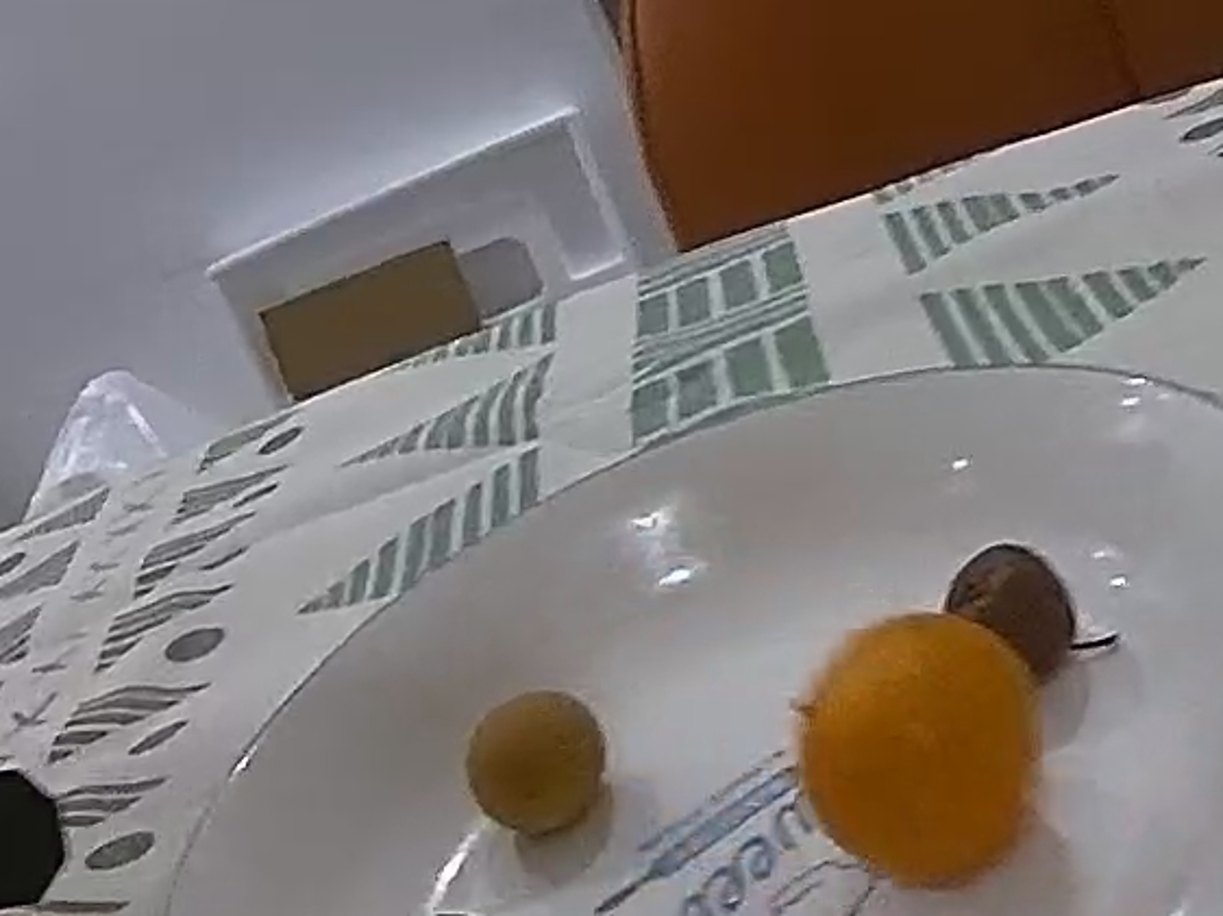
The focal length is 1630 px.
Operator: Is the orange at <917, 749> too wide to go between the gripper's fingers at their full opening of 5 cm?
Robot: nope
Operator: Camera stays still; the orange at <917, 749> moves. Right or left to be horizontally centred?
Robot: left
